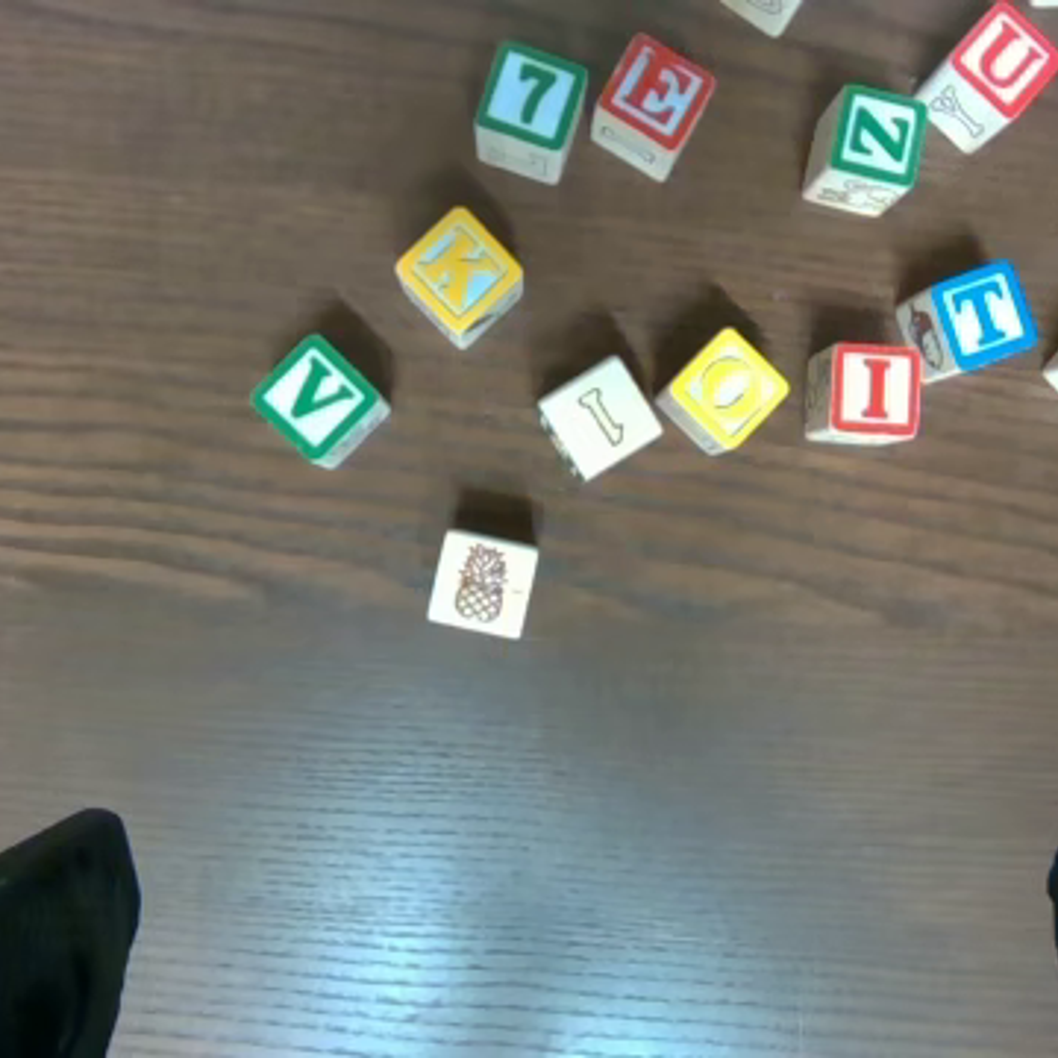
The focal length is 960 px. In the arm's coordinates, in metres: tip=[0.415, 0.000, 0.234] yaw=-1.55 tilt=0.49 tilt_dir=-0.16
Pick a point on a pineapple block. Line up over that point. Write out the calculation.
Pineapple block: pixel (483, 583)
Spot straight below the gripper: (514, 645)
Gap right in the image: about -0.012 m
Gap up in the image: about 0.022 m
Image right, in the arm's axes = (cos(yaw), sin(yaw)) = (cos(-1.55), sin(-1.55)) = (0.021, -1.000)
Image up, in the arm's axes = (-sin(yaw), cos(yaw)) = (1.000, 0.021)
Move = gap right * image right + gap up * image up = -0.012 * (0.021, -1.000) + 0.022 * (1.000, 0.021) = (0.022, 0.012) m
Goal = tip + move = (0.415, 0.000) + (0.022, 0.012) = (0.437, 0.012) m
Length of the move = sqrt(0.022^2 + 0.012^2) = 0.025 m
Lined up before the move (within 0.02 m)? 0.025 >= 0.02, so no
